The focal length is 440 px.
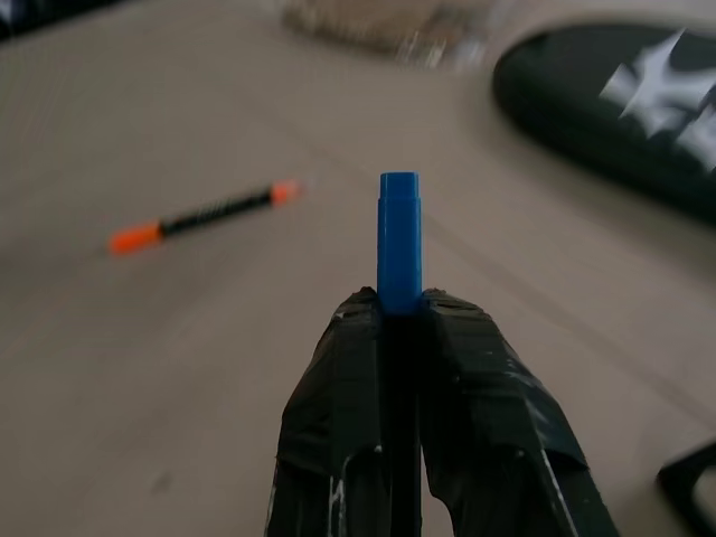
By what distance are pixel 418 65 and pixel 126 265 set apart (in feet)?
0.997

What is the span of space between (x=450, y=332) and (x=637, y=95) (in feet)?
1.022

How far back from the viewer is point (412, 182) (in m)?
0.101

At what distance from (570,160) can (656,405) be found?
0.167 meters

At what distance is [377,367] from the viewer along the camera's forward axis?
64 mm

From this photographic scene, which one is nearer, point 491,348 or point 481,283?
point 491,348

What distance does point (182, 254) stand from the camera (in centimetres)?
28.4

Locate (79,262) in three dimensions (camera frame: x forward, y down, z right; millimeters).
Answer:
(280, -5, -175)

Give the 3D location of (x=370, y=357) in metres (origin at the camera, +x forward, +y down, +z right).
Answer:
(0.065, 0.013, 0.003)

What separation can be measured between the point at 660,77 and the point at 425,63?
7.02 inches

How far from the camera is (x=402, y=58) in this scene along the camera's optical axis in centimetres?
39.5

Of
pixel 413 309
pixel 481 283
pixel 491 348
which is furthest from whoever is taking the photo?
pixel 481 283

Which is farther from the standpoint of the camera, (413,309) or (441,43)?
(441,43)

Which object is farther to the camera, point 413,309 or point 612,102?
point 612,102

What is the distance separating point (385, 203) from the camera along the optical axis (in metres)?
0.099

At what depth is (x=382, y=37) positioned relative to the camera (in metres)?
0.387

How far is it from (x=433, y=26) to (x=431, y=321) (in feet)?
1.264

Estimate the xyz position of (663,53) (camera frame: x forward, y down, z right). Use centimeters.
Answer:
(32.0, -16.0, 22.8)

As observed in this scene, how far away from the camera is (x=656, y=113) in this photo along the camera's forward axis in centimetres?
28.2

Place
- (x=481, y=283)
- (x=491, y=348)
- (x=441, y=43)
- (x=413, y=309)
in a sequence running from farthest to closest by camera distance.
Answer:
1. (x=441, y=43)
2. (x=481, y=283)
3. (x=413, y=309)
4. (x=491, y=348)

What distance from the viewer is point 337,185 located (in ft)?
1.049

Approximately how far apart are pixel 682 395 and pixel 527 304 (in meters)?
0.082

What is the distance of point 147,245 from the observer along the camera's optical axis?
28.5 cm
